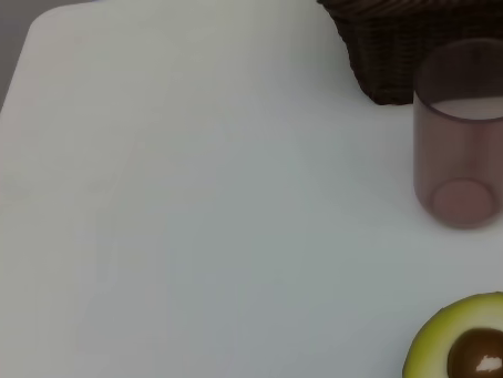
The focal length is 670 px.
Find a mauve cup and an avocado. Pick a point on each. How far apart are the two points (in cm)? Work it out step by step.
Mauve cup: at (478, 85), depth ≈ 32.6 cm
Avocado: at (478, 370), depth ≈ 28.9 cm
Difference across the image ≈ 13.2 cm
Depth difference = 32.6 − 28.9 = 3.7 cm
Distance = √(difference across the image² + depth difference²) = √(13.2² + 3.7²) = 13.7 cm
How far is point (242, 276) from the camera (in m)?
0.384
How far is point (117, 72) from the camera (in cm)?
49.7
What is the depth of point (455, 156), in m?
0.334
